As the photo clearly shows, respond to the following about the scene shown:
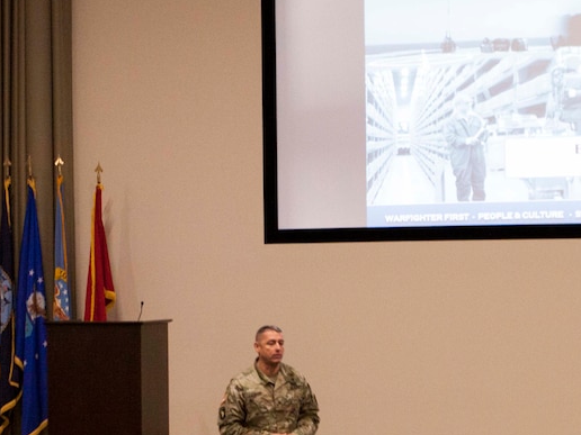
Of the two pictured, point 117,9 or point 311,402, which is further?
point 117,9

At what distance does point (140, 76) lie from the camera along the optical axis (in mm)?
9796

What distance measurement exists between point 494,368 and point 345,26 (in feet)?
8.73

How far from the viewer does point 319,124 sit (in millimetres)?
9183

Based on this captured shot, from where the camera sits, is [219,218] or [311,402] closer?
[311,402]

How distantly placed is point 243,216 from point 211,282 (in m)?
0.56

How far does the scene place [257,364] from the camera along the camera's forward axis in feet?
19.6

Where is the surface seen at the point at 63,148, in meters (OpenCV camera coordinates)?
(-1.73, -0.53, 9.87)

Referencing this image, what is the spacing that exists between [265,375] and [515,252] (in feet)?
11.0

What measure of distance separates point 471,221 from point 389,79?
1.17 meters

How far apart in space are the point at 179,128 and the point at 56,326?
7.22 ft

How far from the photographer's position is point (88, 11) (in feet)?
32.7

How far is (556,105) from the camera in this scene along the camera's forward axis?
8459 millimetres

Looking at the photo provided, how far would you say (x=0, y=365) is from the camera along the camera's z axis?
964 cm

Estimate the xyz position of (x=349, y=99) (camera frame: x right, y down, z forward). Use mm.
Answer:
(424, -846, 9069)

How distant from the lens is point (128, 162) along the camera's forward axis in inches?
386

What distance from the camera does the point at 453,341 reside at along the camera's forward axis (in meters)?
8.94

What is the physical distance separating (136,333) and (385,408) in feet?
7.08

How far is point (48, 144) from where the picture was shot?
989 centimetres

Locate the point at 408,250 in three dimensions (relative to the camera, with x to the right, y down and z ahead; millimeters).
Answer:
(840, 233, 9016)

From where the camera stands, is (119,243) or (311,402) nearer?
(311,402)
